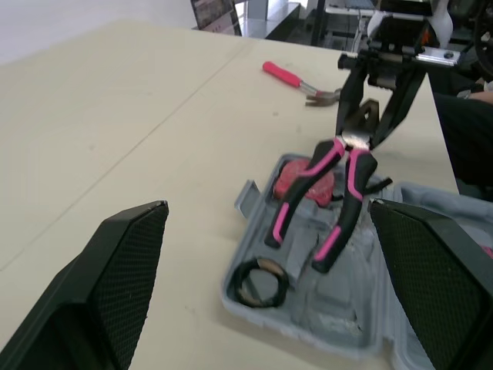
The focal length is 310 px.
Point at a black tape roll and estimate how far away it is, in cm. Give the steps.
Location: (266, 265)
Endpoints: (233, 283), (288, 283)
Span in pixels = 288 − 233 = 55 px
Physical span ≈ 4.5 cm
Distance from the camera = focal length × physical span ÷ span in pixels = 310 × 4.5 ÷ 55 = 25.4 cm
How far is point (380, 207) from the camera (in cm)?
9.6
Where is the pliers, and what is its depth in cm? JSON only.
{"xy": [329, 152], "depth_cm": 26.8}
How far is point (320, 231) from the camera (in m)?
0.287
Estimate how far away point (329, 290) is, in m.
0.249
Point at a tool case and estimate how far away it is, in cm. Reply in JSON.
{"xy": [343, 311], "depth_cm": 23.6}
